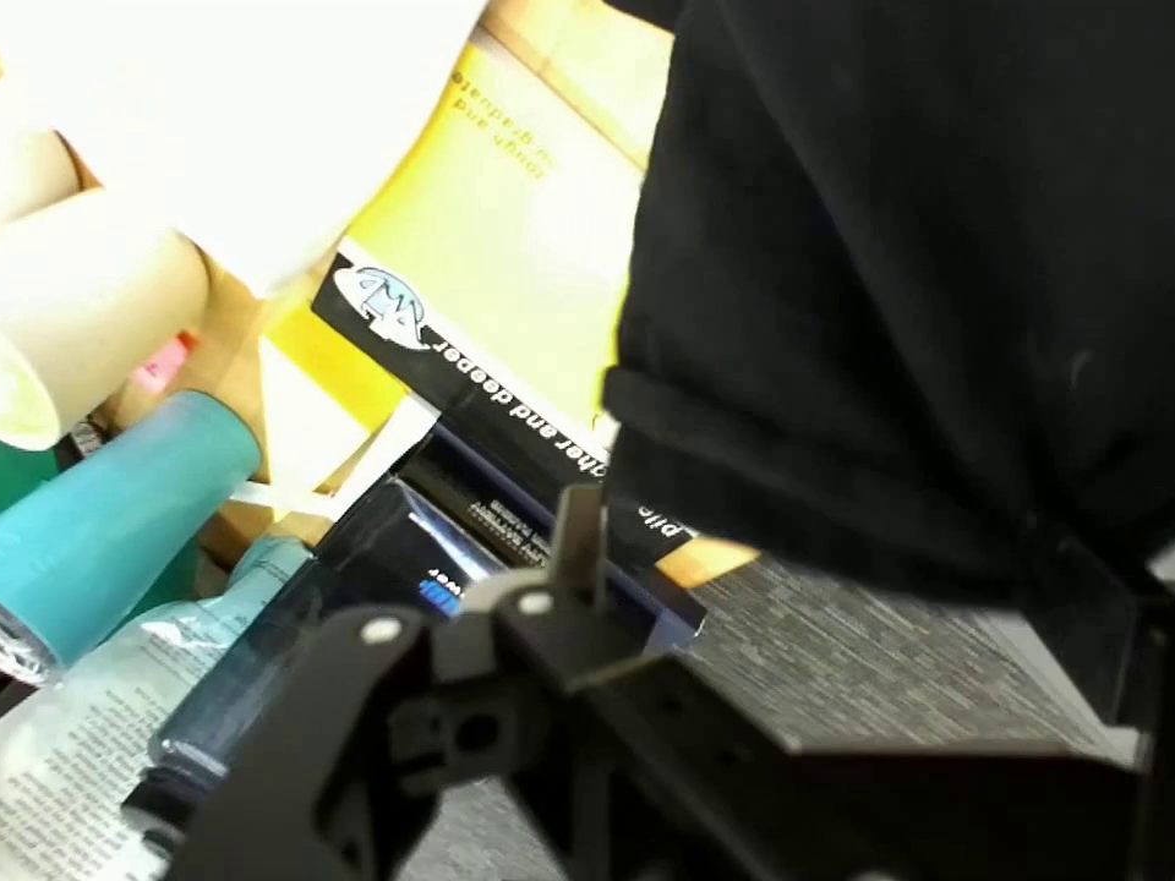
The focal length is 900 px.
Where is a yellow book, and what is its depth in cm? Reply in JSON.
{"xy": [522, 208], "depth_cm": 38.1}
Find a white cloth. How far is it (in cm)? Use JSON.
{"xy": [228, 111], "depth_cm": 35.7}
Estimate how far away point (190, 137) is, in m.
0.364
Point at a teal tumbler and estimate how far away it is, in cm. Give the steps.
Position in the image: (104, 526)
Endpoints: (54, 477), (146, 594)
Apparent size = sqrt((146 - 54)^2 + (594 - 477)^2) = 149 px
Physical size ≈ 8.3 cm
Distance from the camera = focal length * physical size / apparent size = 900 * 8.3 / 149 = 50.1 cm
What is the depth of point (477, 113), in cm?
36.0
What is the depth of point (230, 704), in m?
0.520
